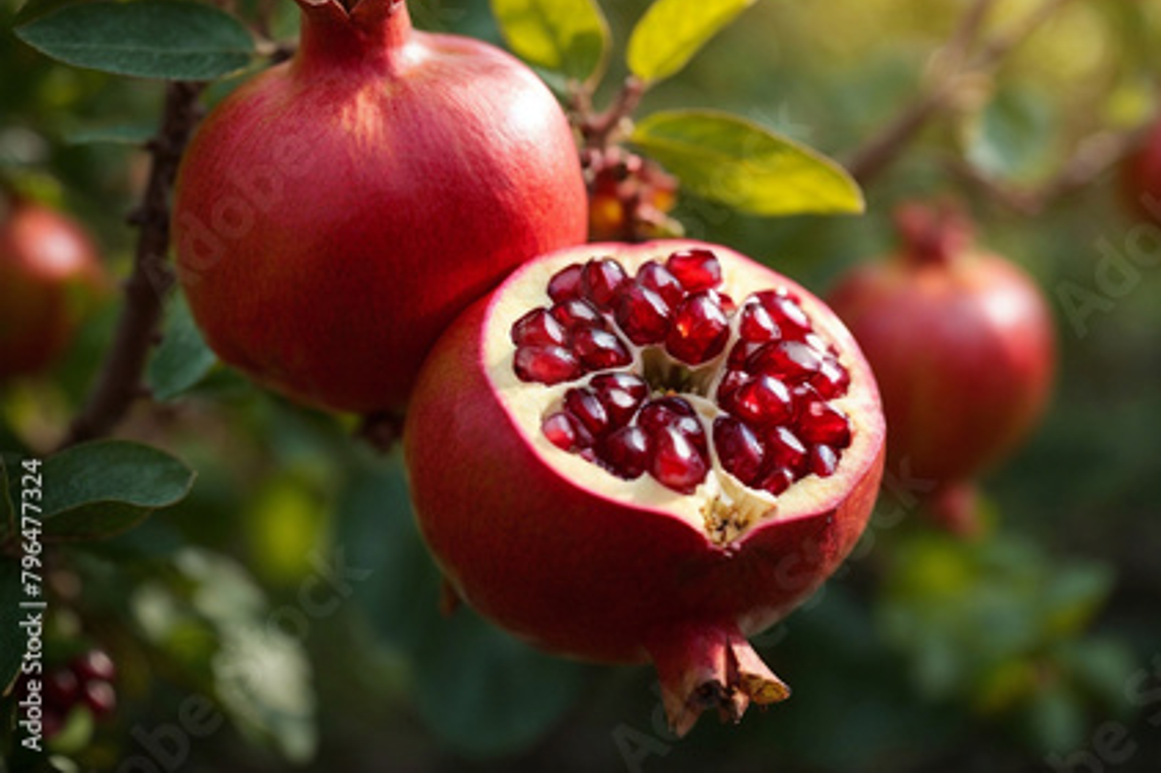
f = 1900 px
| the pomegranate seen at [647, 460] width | 9 centimetres |
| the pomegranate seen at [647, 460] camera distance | 34 centimetres |
